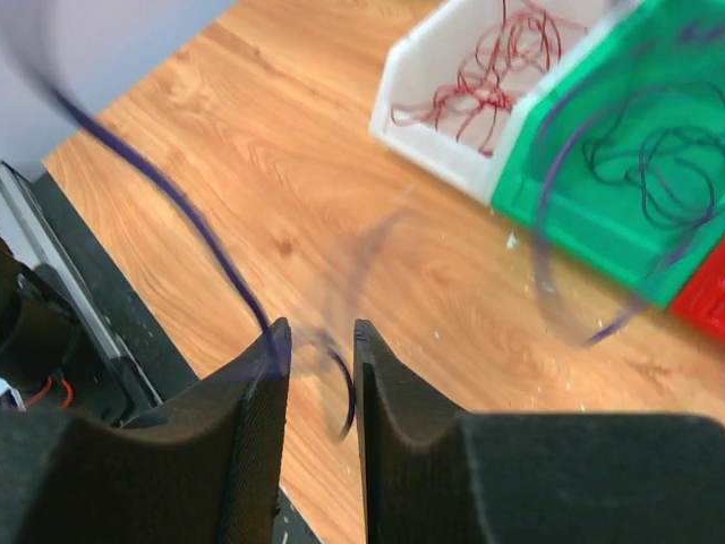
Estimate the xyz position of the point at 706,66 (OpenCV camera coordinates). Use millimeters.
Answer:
(230, -138, 331)

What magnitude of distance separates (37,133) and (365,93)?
1.360 feet

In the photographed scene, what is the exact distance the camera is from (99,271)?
44.9 centimetres

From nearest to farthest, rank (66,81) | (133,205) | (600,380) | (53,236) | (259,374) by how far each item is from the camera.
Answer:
(259,374)
(600,380)
(133,205)
(53,236)
(66,81)

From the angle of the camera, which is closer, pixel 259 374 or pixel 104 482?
pixel 104 482

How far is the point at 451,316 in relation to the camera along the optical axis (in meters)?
0.33

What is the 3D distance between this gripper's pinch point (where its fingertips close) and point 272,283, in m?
0.24

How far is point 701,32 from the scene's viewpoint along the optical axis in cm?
31.7

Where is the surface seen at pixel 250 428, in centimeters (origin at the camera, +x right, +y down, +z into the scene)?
(-1.9, 2.6, 8.0)

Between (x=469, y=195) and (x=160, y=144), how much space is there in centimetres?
33.9

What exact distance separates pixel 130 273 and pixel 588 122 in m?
0.39

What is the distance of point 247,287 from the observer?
1.257ft

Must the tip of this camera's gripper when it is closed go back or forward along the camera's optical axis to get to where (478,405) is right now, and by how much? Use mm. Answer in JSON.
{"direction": "forward", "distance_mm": 150}

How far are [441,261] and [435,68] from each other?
0.16m

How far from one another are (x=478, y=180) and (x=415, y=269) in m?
0.08

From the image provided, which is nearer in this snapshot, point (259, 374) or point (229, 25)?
point (259, 374)

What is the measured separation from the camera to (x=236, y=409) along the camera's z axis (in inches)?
3.14

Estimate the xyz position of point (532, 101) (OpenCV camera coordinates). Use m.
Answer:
(0.103, -0.103, 0.298)

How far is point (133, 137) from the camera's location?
0.52m

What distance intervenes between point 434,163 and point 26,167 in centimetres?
52.5

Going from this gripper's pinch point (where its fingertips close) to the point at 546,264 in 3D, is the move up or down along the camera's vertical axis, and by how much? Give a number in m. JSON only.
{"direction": "up", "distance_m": 0.024}

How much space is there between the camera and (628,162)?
13.67 inches

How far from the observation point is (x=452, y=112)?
0.41 metres

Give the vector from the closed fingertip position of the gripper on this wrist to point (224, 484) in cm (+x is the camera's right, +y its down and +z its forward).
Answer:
(-0.6, 0.9, -8.5)

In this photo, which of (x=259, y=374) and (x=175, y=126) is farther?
(x=175, y=126)

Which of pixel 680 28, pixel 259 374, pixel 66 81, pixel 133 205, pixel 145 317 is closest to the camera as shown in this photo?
pixel 259 374

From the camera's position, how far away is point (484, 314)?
32.6 cm
